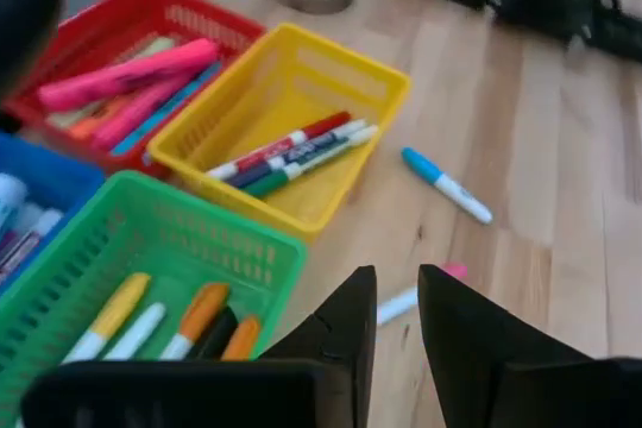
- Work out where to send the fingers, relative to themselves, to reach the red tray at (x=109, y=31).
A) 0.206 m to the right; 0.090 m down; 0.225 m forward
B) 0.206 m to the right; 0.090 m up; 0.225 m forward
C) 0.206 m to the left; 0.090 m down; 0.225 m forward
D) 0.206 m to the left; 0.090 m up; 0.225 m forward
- D
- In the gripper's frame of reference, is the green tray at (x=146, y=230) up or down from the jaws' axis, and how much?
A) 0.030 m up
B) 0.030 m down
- B
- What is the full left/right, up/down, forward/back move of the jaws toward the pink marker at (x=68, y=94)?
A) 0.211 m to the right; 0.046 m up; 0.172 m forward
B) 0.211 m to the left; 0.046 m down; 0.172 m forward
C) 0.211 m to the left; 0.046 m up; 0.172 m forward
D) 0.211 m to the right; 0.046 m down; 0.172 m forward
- C
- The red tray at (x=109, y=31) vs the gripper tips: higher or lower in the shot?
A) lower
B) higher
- B
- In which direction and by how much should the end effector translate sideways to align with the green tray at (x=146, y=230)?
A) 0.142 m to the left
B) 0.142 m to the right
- A
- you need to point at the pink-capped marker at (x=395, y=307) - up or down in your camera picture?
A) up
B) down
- B
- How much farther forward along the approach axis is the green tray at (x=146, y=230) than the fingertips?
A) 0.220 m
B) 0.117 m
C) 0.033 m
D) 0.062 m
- B
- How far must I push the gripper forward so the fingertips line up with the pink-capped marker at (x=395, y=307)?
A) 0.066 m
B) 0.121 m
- B
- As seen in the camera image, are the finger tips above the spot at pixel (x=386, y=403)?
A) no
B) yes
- B
